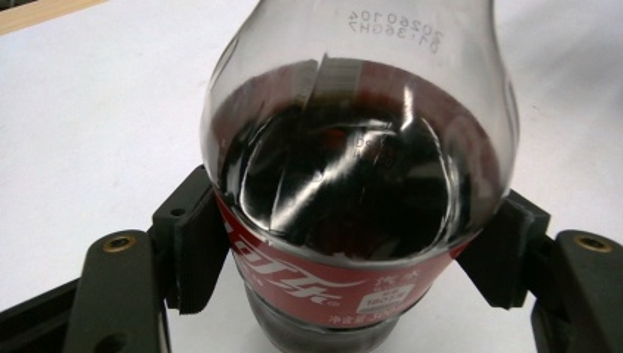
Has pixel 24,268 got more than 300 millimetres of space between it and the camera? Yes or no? no
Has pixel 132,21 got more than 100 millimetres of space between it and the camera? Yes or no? yes
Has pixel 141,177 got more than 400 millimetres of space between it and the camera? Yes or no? no
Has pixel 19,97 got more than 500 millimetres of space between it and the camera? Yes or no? no
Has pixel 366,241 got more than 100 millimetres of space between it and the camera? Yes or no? no
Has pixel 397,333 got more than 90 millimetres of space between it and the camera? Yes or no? yes
